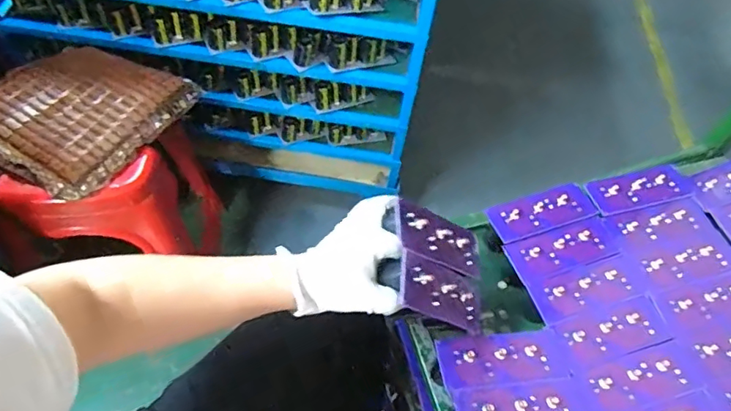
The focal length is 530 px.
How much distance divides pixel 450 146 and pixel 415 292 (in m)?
1.063

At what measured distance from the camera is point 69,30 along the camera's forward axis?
1051mm

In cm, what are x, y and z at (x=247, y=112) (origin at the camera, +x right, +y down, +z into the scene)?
(-26.7, -21.1, 118.4)

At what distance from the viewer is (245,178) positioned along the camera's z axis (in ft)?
4.254

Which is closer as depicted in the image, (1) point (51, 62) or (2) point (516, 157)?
(1) point (51, 62)

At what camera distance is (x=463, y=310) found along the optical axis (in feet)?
1.820

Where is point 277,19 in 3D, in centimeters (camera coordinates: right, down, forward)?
(-15.5, -32.9, 92.4)

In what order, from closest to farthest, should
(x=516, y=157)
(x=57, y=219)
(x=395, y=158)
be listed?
(x=57, y=219) → (x=395, y=158) → (x=516, y=157)

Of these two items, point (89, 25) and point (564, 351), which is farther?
point (89, 25)

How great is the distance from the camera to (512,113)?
1598 mm

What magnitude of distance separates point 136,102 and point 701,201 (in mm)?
892

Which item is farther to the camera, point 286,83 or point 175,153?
point 175,153

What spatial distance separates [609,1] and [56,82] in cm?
203.5

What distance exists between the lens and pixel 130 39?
40.26 inches

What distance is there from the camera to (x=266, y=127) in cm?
120.9

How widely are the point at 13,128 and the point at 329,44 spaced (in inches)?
22.42

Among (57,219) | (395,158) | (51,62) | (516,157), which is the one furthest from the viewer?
(516,157)

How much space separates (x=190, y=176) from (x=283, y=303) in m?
0.860

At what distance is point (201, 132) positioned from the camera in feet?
3.951

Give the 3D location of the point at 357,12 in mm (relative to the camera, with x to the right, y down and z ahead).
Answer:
(-15, -341, 924)

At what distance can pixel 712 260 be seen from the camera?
0.656m

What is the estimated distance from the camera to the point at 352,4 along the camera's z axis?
915 mm

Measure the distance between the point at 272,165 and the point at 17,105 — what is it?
0.541 metres
